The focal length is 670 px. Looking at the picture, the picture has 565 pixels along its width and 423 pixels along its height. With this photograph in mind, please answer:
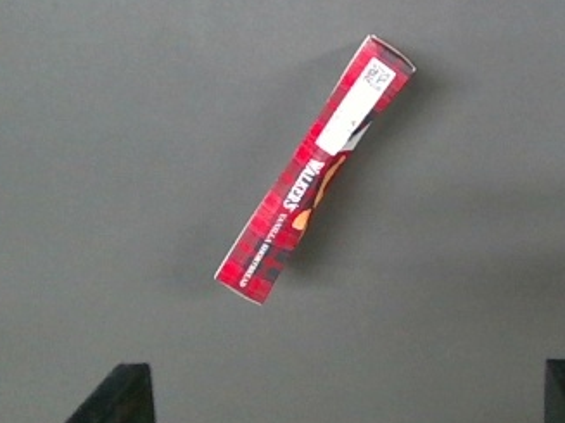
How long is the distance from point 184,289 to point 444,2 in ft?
1.080

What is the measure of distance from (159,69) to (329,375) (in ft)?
0.987

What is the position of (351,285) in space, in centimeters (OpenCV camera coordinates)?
(6.1, 6.4, 58.6)

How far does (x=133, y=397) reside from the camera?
13.9cm

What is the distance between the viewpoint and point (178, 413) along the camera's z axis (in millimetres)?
647

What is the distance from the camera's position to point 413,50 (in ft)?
1.734

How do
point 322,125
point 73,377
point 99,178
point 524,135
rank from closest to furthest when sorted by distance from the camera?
point 322,125 → point 524,135 → point 99,178 → point 73,377

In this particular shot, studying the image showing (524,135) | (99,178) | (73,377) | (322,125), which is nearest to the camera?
(322,125)

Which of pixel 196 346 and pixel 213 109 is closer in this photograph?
pixel 213 109

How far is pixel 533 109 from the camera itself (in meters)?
0.526

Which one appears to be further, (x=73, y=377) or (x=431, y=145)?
(x=73, y=377)

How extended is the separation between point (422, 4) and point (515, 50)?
0.280 ft

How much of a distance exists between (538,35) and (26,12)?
0.417 meters

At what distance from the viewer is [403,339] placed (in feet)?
1.944

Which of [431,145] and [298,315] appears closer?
[431,145]

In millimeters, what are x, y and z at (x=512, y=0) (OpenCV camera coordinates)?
(184, -170, 507)

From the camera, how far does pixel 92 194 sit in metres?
0.599

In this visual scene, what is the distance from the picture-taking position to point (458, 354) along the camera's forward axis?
0.589m

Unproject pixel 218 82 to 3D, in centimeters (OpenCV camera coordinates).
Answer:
(-5.1, -10.7, 56.0)

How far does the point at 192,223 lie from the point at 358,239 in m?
0.142

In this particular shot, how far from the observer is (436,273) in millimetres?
574

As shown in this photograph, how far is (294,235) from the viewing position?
1.754ft

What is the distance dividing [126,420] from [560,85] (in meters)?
0.482
